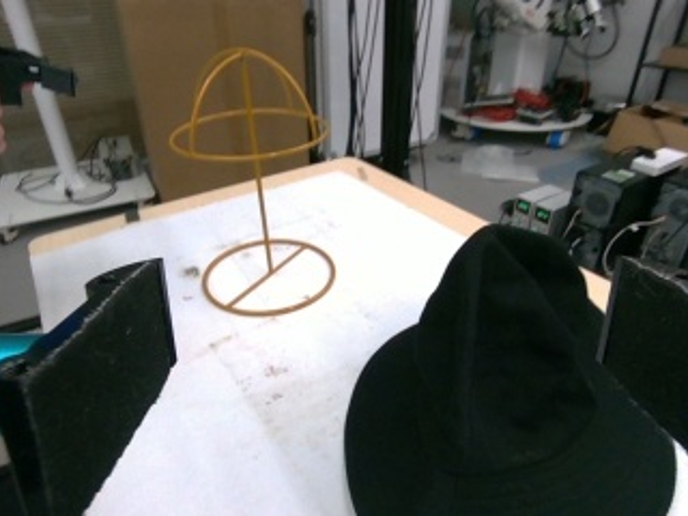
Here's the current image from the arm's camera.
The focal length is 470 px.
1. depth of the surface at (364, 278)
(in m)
0.545 m
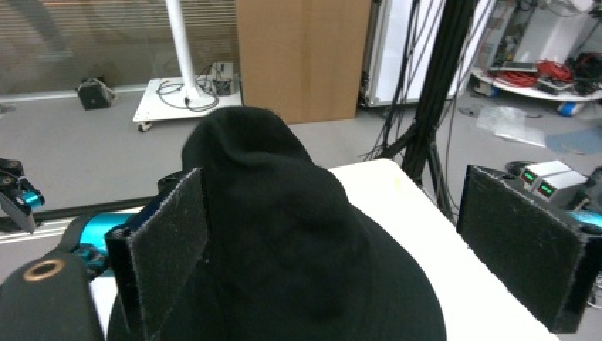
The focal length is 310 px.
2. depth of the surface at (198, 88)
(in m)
2.169 m
